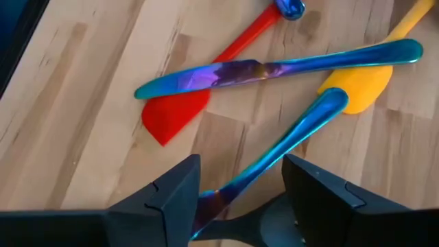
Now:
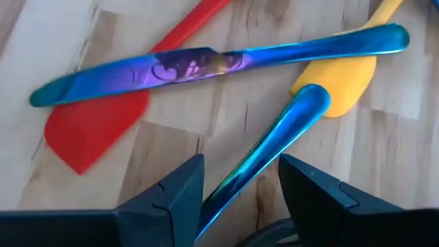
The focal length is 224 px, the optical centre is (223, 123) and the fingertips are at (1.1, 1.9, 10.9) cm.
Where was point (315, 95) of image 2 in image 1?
[336, 96]
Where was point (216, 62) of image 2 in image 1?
[259, 70]
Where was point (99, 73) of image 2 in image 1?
[175, 77]
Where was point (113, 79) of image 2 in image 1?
[184, 82]
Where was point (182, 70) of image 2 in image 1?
[233, 76]
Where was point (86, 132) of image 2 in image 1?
[168, 117]
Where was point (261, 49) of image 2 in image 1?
[295, 60]
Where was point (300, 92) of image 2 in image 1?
[324, 93]
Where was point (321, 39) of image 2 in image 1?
[344, 52]
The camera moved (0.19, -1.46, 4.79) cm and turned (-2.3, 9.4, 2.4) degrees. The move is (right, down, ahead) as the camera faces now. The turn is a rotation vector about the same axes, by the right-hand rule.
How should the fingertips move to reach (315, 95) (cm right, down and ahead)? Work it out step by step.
Match in image 1: (336, 96)
Lens distortion: small
Corrected for the turn = (336, 96) rotated by (2.3, -9.4, -2.4) degrees = (292, 85)
Parallax in x = 292 - 315 = -23 px
Pixels from centre = 292 - 223 = 69 px
Depth = (focal length · move right - pixels from centre · move ahead) / parallax = (224 · 0.19 - 69 · 4.79) / (-23) = (42.56 - 330.51) / (-23) = -287.95 / (-23) = 12.5 cm
Right of the camera = (x - centre x) · depth / focal length = (315 - 223) · 12.5 / 224 = 5.1 cm
Down from the camera = (y - centre y) · depth / focal length = (95 - 123) · 12.5 / 224 = -1.6 cm
From the fingertips = (right, down, depth) - fingertips = (5.1, -1.6, 12.5) - (1.1, 1.9, 10.9) = (4.0, -3.5, 1.6) cm
Would closing now pinch that exact spot? no
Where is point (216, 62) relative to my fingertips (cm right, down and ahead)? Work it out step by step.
Match in image 1: (259, 70)
Lens distortion: small
Corrected for the turn = (259, 70) rotated by (2.3, -9.4, -2.4) degrees = (220, 60)
Parallax in x = 220 - 216 = 4 px, too small to triangulate
Depth ≈ 13.3 cm
Right of the camera = (x - centre x) · depth / focal length = (216 - 223) · 13.3 / 224 = -0.4 cm
Down from the camera = (y - centre y) · depth / focal length = (62 - 123) · 13.3 / 224 = -3.6 cm
From the fingertips = (right, down, depth) - fingertips = (-0.4, -3.6, 13.3) - (1.1, 1.9, 10.9) = (-1.5, -5.5, 2.4) cm
Would closing now pinch that exact spot? no
